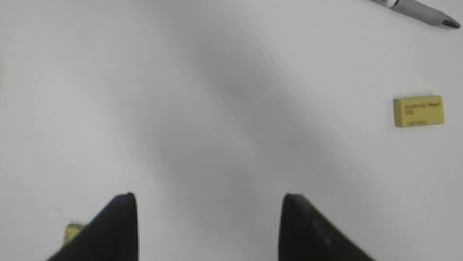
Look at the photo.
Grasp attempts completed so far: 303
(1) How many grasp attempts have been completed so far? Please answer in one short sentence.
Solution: A total of 303 grasp attempts have been completed so far.
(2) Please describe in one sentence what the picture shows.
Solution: Two dark gripper fingers are seen over a pale surface on which lie a grey pen, a small yellow block with printing on it, and a partly hidden yellowish object.
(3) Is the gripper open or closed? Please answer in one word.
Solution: Open
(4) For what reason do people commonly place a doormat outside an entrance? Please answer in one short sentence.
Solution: A doormat allows people to wipe dirt from their shoes before entering.
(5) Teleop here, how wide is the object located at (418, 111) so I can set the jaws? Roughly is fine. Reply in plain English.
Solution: Side to side, the width of the object located at (418, 111) is about 21 mm.
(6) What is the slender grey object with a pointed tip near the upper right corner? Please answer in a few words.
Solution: A grey pen
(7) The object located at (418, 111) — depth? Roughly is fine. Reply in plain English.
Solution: The camera sees the object located at (418, 111) at a depth of 316 mm.
